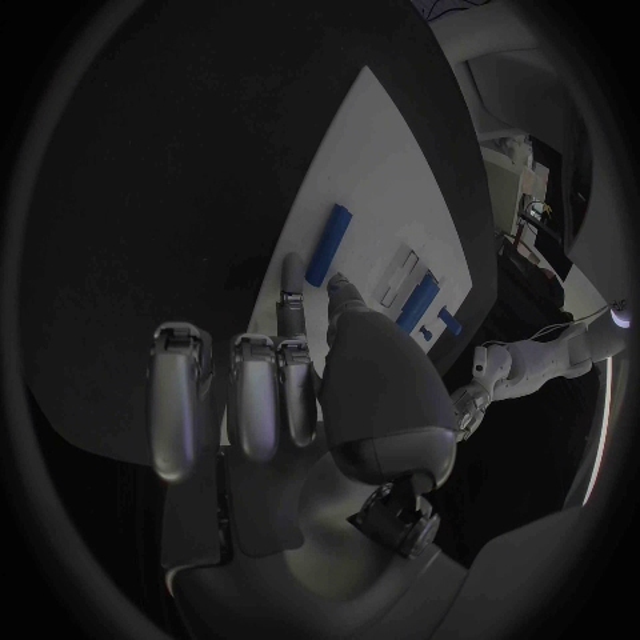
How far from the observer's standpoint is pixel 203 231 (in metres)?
0.10

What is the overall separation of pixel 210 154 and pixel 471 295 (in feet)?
1.57

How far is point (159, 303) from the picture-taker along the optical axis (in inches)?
4.14

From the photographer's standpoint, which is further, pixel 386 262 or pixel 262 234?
pixel 386 262

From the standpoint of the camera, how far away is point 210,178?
0.273 feet

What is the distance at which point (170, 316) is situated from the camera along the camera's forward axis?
11.3cm

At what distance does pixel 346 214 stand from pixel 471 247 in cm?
26.7

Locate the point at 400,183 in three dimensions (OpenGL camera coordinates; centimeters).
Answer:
(7.4, 9.4, -12.8)

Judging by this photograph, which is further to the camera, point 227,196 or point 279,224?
point 279,224

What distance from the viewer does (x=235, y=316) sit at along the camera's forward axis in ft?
0.45

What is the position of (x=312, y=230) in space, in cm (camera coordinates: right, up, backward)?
(-0.2, 5.1, -12.4)

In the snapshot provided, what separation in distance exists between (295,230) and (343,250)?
0.142 feet

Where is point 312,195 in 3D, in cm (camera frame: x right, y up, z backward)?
(-0.2, 6.7, -11.1)

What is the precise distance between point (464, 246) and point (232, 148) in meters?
0.31

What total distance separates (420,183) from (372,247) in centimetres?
7.3

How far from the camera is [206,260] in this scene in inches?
4.20

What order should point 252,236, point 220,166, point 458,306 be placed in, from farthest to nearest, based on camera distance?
point 458,306, point 252,236, point 220,166

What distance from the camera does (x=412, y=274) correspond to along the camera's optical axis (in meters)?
0.18

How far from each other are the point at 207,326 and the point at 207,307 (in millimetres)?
14

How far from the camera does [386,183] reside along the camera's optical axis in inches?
4.87

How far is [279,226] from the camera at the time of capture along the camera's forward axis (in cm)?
11.4

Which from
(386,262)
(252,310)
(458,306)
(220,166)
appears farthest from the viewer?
(458,306)

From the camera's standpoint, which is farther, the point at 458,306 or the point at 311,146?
the point at 458,306
